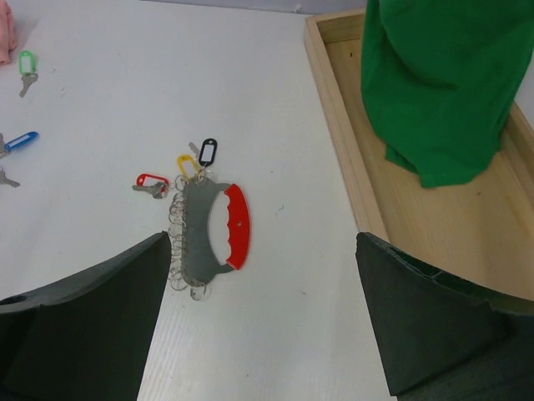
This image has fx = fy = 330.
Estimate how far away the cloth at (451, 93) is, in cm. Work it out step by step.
Actual size ≈ 19.3 cm
Endpoints: (362, 93), (515, 93)
Size in pixels = 515 - 362 = 153 px
Depth = focal length * actual size / size in pixels = 330 * 19.3 / 153 = 41.6 cm
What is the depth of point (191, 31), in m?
0.590
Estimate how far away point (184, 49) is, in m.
0.571
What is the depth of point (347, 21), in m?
0.514
